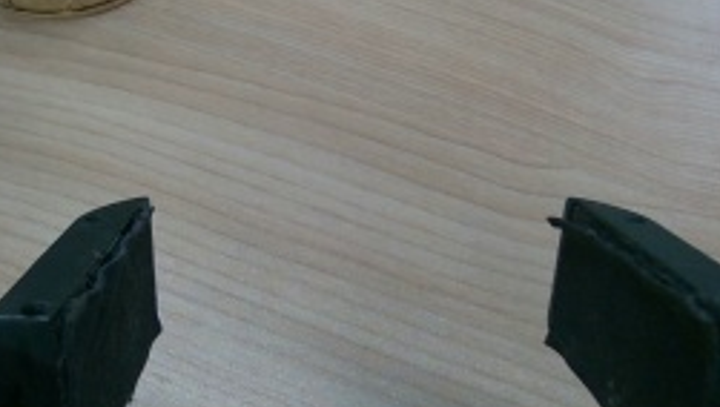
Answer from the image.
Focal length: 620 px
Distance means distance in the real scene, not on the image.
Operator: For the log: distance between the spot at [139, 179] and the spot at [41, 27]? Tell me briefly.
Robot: Approximately 7.5 centimeters.
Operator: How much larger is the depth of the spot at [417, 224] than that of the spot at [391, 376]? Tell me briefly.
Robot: Roughly 2.4 centimeters.
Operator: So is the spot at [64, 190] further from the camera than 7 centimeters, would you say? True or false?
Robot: True
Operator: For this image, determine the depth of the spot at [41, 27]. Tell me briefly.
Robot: About 19.5 centimeters.
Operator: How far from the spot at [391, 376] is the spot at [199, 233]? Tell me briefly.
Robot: Close to 5.9 centimeters.
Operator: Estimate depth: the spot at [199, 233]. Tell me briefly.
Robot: I'd estimate 15.6 centimeters.
